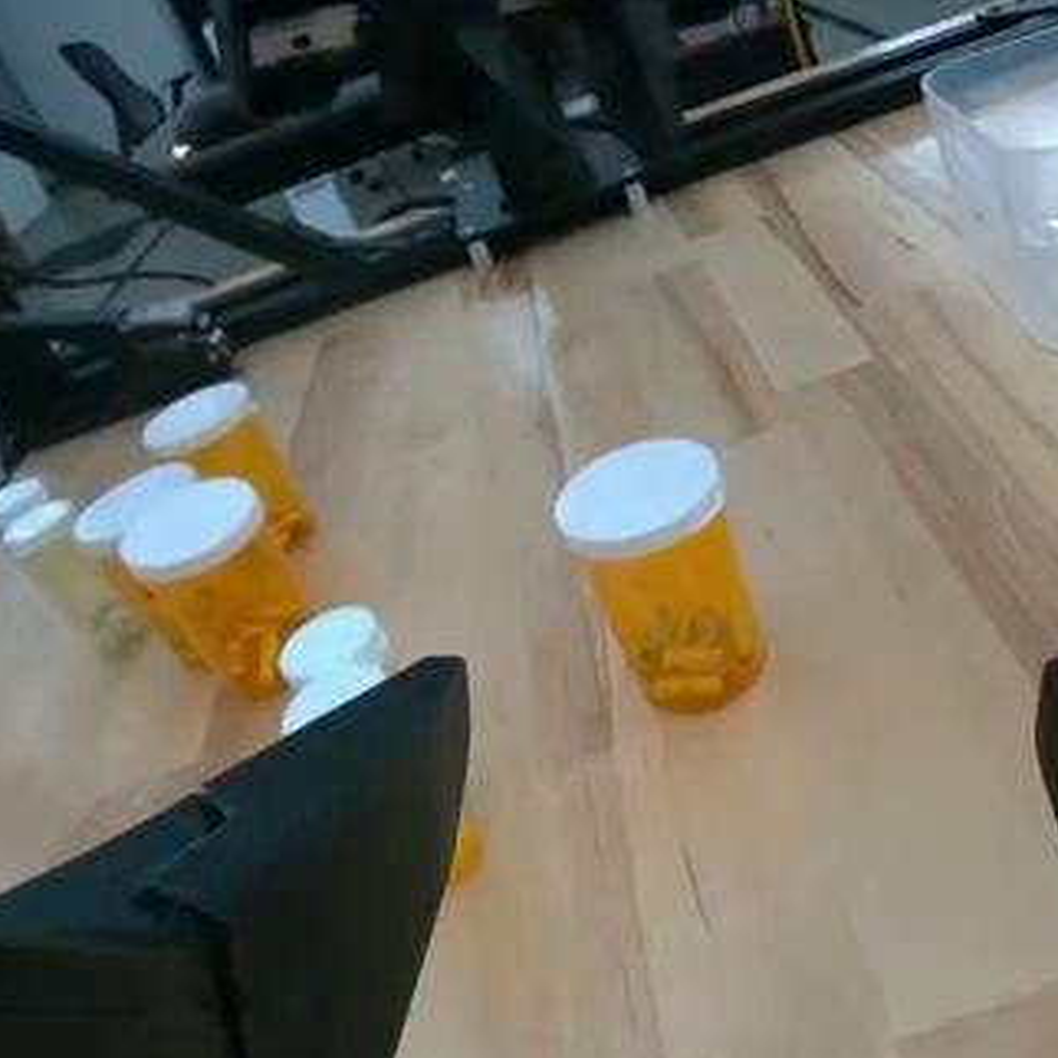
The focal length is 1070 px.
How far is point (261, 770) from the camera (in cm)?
7.8
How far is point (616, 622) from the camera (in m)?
0.289
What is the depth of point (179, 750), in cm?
35.8
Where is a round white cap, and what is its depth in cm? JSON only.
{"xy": [106, 514], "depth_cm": 37.0}
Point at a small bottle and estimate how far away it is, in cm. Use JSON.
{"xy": [333, 655], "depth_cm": 26.2}
